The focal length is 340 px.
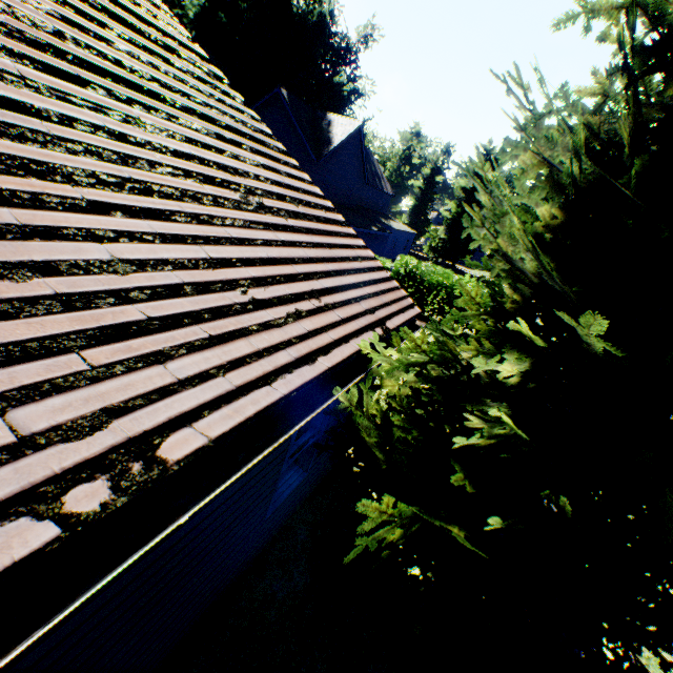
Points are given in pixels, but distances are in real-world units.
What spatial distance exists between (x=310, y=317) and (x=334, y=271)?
1.05 meters

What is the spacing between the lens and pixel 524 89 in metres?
3.03

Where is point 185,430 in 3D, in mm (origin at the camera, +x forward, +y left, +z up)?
(1817, 815, -508)

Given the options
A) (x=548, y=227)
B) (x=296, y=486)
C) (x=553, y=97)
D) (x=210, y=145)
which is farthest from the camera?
(x=296, y=486)

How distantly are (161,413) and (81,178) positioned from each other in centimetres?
146

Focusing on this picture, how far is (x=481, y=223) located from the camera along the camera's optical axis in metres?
2.81

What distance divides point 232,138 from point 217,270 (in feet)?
6.12

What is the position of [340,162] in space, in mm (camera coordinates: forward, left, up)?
(31344, -343, 16211)

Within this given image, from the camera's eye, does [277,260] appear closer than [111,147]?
No

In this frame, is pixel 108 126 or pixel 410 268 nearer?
pixel 108 126

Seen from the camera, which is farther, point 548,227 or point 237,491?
point 237,491

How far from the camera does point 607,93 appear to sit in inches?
97.9

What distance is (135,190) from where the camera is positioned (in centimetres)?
222

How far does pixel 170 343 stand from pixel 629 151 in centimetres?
314

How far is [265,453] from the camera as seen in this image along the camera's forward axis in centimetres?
212

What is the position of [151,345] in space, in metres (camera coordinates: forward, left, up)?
(1.87, 1.03, -0.05)

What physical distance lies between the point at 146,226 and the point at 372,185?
133ft

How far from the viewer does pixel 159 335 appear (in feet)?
6.32

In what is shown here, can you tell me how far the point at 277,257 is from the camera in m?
3.22

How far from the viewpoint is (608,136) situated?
8.63ft

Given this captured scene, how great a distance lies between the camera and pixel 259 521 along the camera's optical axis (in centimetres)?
418

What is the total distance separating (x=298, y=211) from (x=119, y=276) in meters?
2.49

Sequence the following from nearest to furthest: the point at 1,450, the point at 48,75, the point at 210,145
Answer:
1. the point at 1,450
2. the point at 48,75
3. the point at 210,145
